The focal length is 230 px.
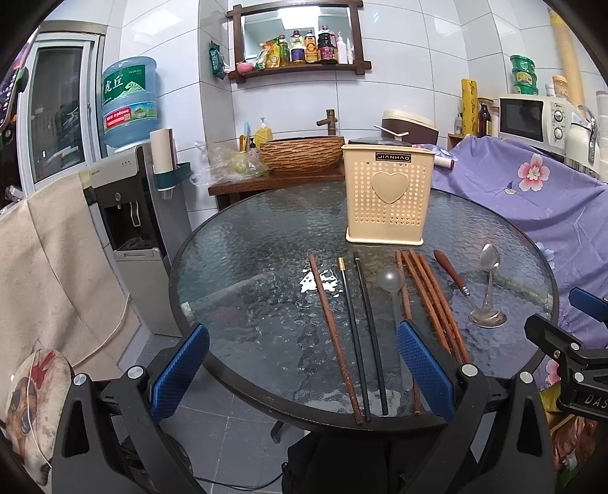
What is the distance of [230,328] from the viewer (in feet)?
0.78

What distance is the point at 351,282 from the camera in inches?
11.57

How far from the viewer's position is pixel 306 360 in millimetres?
199

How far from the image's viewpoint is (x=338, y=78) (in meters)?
1.00

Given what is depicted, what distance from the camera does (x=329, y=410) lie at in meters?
0.15

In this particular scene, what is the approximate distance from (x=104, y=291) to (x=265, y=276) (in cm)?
95.8

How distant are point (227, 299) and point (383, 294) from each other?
19.4 centimetres

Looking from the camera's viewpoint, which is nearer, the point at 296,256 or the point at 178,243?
the point at 296,256

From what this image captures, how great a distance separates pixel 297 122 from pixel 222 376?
1.29 m

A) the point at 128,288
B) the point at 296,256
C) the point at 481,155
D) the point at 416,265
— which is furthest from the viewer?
the point at 128,288

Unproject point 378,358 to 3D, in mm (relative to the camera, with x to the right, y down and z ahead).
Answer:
(67, 92, 187)

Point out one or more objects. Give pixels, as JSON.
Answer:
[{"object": "clear plastic spoon", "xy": [391, 281]}]

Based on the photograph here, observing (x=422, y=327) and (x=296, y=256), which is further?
(x=296, y=256)

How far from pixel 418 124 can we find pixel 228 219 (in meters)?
0.98

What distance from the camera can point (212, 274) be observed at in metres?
0.33

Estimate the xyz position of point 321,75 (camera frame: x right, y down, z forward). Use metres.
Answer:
(0.099, -0.985, 0.997)

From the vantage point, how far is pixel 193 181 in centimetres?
87.1

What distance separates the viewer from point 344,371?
7.05 inches
